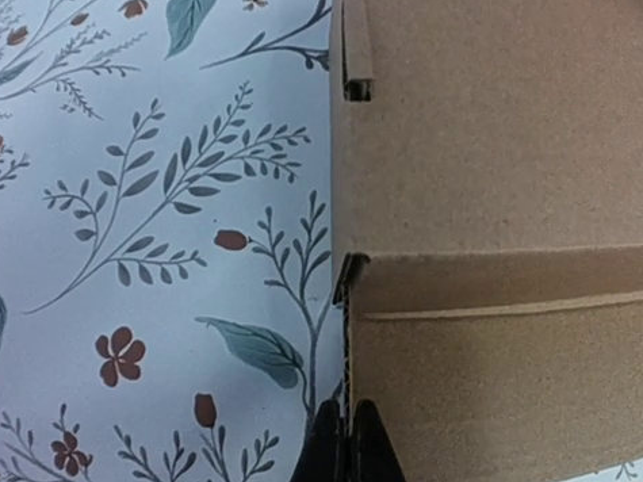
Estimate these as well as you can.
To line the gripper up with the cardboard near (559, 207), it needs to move 40 mm to the right.
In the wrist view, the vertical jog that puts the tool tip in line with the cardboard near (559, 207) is 49 mm up.
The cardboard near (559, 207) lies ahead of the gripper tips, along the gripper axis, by 9 mm.
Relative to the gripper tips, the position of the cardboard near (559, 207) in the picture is higher.
